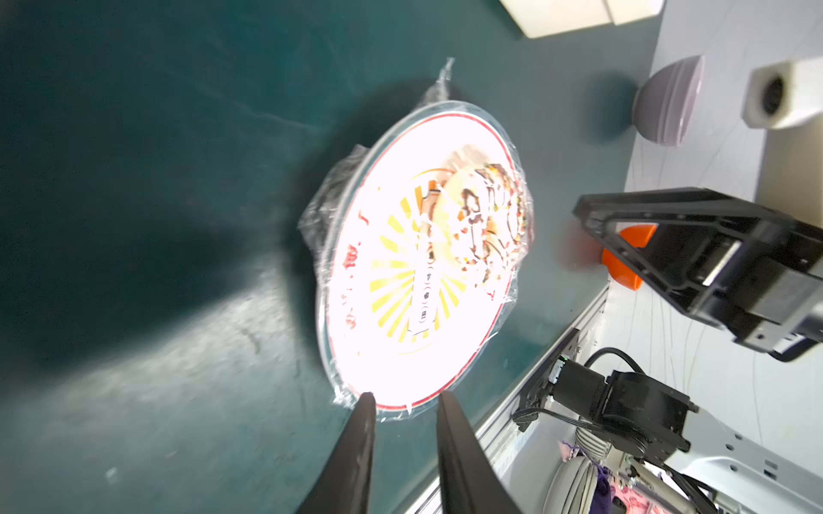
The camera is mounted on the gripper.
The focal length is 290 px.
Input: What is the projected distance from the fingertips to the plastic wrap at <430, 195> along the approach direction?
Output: ~92 mm.
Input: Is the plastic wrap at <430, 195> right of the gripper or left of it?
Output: Right.
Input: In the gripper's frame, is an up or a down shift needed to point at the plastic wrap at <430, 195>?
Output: Up.
